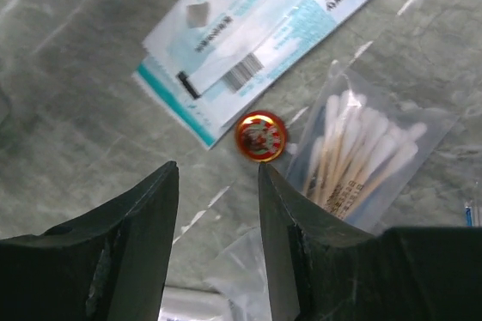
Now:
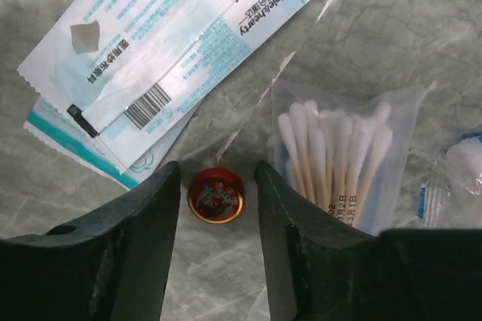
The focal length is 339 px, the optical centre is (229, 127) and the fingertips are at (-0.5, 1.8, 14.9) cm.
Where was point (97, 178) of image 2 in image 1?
[179, 128]
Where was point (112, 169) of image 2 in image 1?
[194, 123]
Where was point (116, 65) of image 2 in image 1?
[219, 38]
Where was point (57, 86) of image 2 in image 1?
[172, 55]
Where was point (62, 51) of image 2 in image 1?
[178, 26]
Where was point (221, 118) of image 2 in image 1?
[294, 92]
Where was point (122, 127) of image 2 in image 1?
[220, 90]
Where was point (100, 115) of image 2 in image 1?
[202, 80]
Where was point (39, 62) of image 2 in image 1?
[161, 35]
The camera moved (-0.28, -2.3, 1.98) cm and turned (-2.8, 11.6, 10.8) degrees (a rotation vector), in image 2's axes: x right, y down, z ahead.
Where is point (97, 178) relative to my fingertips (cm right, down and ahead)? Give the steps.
Match in image 1: (179, 128)
Lens distortion: small
Corrected for the turn = (179, 128) rotated by (2.8, -11.6, -10.8) degrees = (106, 128)
Shift in y = 128 - 178 = -50 px
Pixels from centre = 128 - 127 = 1 px
Depth = (focal length · move down - pixels from centre · move ahead) / shift = (339 · (-2.3) - 1 · 1.98) / (-50) = (-779.7 - 1.98) / (-50) = -781.68 / (-50) = 15.6 cm
Right of the camera = (x - centre x) · depth / focal length = (97 - 229) · 15.6 / 339 = -6.1 cm
Down from the camera = (y - centre y) · depth / focal length = (178 - 127) · 15.6 / 339 = 2.3 cm
Offset = (right, down, depth) - fingertips = (-6.1, 2.3, 15.6) - (-0.5, 1.8, 14.9) = (-5.6, 0.5, 0.7) cm
Would the fingertips close on that exact spot? no
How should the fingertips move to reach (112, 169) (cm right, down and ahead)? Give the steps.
Match in image 1: (194, 123)
Lens distortion: small
Corrected for the turn = (194, 123) rotated by (2.8, -11.6, -10.8) degrees = (121, 120)
Shift in y = 120 - 169 = -49 px
Pixels from centre = 120 - 127 = -7 px
Depth = (focal length · move down - pixels from centre · move ahead) / shift = (339 · (-2.3) - (-7) · 1.98) / (-49) = (-779.7 - (-13.86)) / (-49) = -765.84 / (-49) = 15.6 cm
Right of the camera = (x - centre x) · depth / focal length = (112 - 229) · 15.6 / 339 = -5.4 cm
Down from the camera = (y - centre y) · depth / focal length = (169 - 127) · 15.6 / 339 = 1.9 cm
Offset = (right, down, depth) - fingertips = (-5.4, 1.9, 15.6) - (-0.5, 1.8, 14.9) = (-4.9, 0.1, 0.7) cm
Would the fingertips close on that exact spot? maybe
